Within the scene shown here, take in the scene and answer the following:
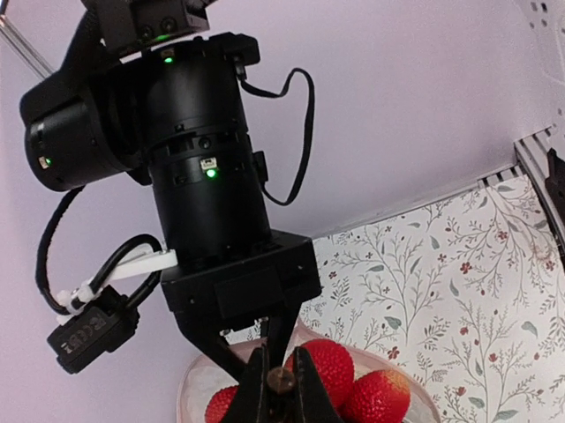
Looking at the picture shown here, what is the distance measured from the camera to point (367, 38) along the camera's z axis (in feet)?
1.273

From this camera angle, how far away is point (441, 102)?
0.429m

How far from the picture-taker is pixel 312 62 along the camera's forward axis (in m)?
0.435

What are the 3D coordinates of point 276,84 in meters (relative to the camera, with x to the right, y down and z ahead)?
(-0.005, -0.206, 0.475)

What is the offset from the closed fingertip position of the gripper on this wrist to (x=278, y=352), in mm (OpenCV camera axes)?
(-1, 32, 68)

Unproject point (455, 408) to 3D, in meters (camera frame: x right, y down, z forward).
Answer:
(0.209, 0.239, 0.260)

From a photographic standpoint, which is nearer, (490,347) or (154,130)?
(154,130)

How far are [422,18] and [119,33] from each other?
1.391ft

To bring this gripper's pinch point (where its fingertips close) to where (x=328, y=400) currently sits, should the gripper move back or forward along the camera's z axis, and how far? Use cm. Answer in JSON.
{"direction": "back", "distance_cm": 3.1}

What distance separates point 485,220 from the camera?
40.0cm

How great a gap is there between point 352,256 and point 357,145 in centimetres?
20.5

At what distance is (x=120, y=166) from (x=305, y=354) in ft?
0.423

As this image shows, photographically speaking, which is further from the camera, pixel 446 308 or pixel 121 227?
pixel 121 227

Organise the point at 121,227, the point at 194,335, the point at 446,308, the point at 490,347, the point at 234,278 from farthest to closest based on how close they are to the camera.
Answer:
the point at 121,227 > the point at 446,308 > the point at 490,347 > the point at 194,335 > the point at 234,278

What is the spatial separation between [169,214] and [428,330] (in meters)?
0.379

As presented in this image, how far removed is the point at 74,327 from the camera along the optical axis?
11.6cm

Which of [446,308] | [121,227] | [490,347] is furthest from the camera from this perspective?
[121,227]

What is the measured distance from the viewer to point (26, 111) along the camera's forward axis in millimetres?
122

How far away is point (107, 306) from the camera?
0.128 meters

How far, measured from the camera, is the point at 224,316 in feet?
0.363

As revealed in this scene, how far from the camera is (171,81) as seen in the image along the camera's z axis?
0.407ft

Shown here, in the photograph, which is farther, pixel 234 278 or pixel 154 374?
pixel 154 374

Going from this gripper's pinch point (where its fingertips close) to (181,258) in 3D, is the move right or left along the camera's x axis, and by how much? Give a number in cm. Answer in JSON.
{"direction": "left", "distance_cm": 4.6}

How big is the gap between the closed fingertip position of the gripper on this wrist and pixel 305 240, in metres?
0.051

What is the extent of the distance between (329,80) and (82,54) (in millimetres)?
410

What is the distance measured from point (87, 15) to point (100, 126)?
0.055 m

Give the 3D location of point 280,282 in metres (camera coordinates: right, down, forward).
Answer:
(0.000, 0.030, 0.120)
